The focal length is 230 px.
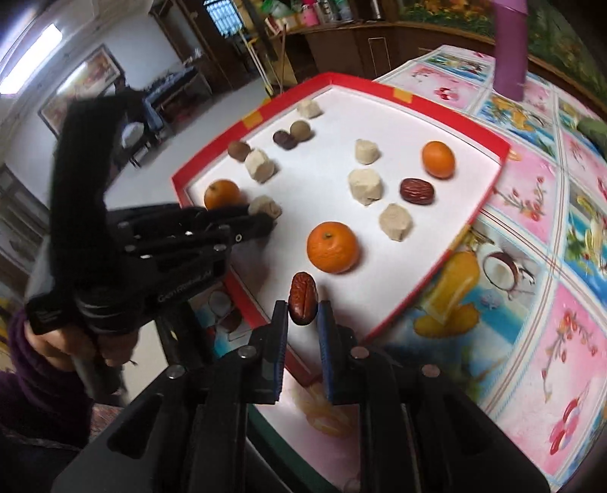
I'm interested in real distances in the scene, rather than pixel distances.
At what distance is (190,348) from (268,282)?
87mm

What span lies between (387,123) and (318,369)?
24.3 centimetres

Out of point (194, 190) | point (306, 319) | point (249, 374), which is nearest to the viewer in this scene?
point (249, 374)

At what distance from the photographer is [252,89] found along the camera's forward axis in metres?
2.627

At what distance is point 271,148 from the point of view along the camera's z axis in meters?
0.243

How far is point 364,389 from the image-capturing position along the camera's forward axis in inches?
2.42

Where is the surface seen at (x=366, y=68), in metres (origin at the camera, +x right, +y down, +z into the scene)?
(0.402, -1.110, 1.062)

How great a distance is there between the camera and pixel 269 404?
2.57 inches

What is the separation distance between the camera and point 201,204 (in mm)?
236

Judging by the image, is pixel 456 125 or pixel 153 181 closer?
pixel 456 125

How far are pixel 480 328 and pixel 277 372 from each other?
0.129 meters

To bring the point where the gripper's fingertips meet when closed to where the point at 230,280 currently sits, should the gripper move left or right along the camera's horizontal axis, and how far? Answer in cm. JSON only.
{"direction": "left", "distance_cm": 5.1}

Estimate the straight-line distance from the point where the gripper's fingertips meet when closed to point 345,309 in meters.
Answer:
0.032

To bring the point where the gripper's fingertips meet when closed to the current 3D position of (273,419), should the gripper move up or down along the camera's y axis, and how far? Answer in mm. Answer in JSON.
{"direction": "down", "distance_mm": 76}

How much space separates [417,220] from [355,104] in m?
0.185

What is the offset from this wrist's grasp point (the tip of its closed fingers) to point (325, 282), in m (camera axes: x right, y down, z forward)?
(0.016, -0.014, 0.027)

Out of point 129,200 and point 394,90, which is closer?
point 394,90

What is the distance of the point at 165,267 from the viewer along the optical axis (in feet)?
0.322

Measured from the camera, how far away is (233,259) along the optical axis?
0.188 meters

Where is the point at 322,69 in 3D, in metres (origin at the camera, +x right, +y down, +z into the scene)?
(0.153, -1.284, 1.288)

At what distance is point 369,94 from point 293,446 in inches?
14.29

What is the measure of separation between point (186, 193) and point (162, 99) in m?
3.403

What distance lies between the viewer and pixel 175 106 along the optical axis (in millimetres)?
2965

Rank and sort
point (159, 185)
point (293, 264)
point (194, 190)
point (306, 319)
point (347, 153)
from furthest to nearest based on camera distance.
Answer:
point (159, 185), point (194, 190), point (347, 153), point (293, 264), point (306, 319)

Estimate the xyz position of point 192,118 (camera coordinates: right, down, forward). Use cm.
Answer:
(-162.5, -198.8, 283.9)

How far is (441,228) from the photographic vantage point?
14.9cm

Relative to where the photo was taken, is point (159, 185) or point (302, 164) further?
point (159, 185)
